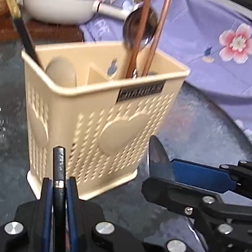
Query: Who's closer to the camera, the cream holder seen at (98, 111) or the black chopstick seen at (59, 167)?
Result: It's the black chopstick.
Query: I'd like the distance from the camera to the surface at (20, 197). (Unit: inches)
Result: 9.1in from the camera.
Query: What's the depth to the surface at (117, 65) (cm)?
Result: It's 24.3cm away.
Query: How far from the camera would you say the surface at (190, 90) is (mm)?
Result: It's 589mm away.
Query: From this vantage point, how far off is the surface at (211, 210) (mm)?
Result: The camera is 119mm from the surface at (211, 210).
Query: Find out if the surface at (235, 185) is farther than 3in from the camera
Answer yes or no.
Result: Yes.
